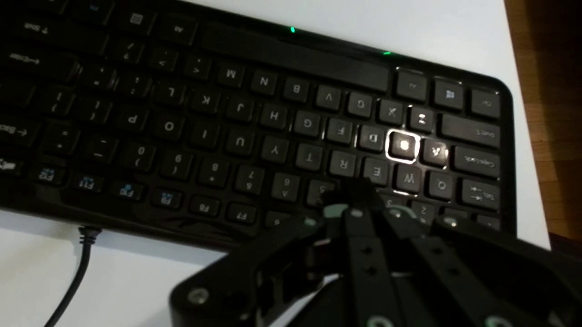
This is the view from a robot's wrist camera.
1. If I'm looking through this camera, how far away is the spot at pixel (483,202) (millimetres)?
186 mm
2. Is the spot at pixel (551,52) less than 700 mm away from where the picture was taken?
nope
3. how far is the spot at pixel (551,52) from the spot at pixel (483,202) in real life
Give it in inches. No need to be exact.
49 in
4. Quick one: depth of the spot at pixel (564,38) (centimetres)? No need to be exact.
111 cm
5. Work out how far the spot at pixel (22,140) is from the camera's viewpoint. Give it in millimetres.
164 mm
